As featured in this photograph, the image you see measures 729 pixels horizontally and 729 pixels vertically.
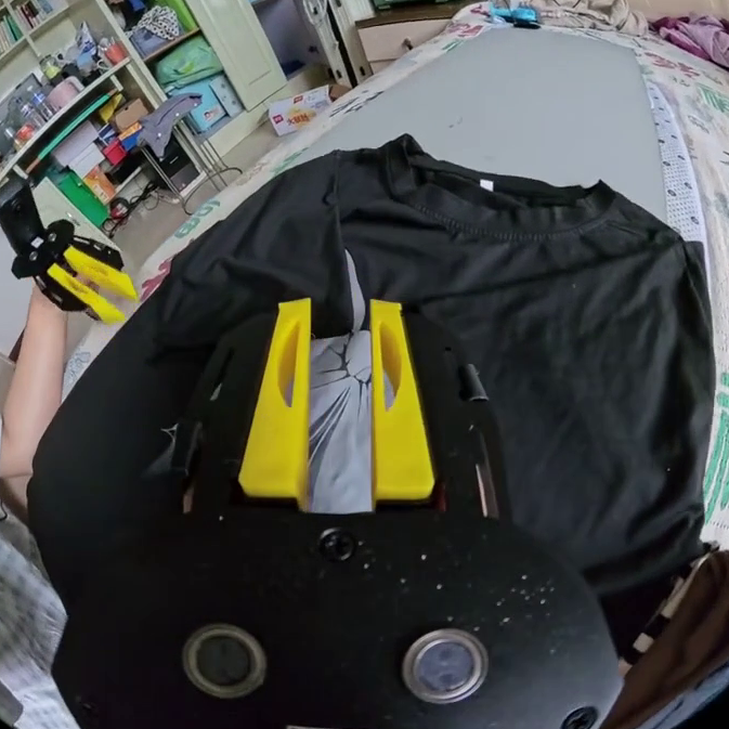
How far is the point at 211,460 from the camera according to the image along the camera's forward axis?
0.214 feet

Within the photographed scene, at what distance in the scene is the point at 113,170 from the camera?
155.5cm

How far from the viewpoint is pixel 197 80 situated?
1.39 metres

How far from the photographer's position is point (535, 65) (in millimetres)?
422

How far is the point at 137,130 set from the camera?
50.46 inches

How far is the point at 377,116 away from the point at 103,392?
24.49 inches

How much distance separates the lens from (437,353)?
0.311 feet

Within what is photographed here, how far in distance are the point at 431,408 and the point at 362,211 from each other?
11.41 inches

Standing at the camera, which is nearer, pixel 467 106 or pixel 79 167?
pixel 467 106

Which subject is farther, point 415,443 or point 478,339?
point 478,339

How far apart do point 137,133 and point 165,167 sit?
0.36 meters

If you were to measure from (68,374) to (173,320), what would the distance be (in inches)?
11.76

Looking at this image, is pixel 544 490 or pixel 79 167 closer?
pixel 544 490

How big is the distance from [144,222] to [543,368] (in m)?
2.67

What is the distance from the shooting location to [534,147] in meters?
0.31

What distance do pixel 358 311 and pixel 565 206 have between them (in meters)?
0.24

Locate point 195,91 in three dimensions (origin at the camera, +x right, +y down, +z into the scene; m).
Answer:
(-1.274, -2.026, 1.460)

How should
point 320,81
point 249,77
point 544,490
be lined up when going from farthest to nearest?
point 320,81 → point 249,77 → point 544,490

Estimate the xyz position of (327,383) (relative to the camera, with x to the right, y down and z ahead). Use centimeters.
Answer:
(-3.0, 1.6, 24.8)

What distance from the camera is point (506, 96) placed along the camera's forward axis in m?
0.38

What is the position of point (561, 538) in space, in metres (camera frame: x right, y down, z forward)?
(0.127, 0.116, 0.160)

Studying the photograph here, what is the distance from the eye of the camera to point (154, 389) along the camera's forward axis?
28.3 centimetres

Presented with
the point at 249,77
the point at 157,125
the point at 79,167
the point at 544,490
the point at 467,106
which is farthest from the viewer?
the point at 249,77
